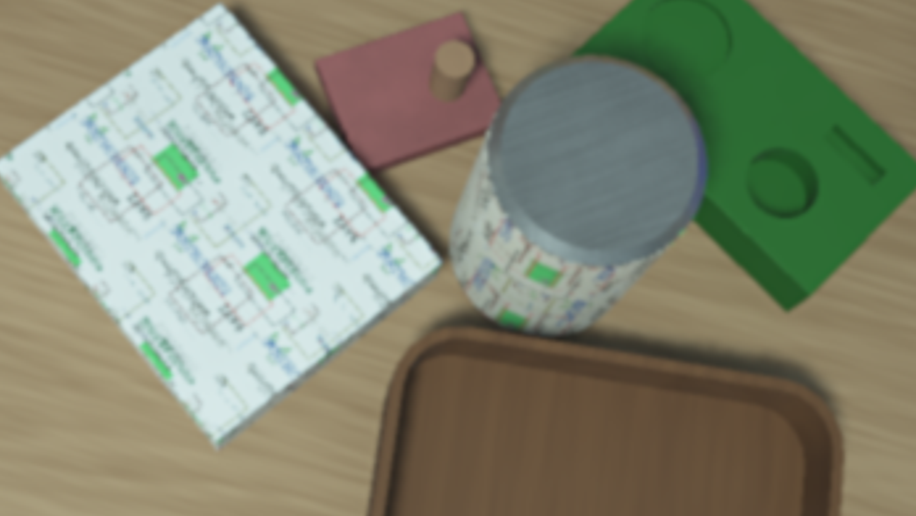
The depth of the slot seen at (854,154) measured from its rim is 6 millimeters.
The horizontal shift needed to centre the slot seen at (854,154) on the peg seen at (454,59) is 163 millimeters.
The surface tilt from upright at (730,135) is 90 degrees.
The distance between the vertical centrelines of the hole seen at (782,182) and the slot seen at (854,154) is 33 millimeters.
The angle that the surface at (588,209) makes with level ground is 0 degrees.
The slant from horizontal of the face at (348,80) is 0 degrees.
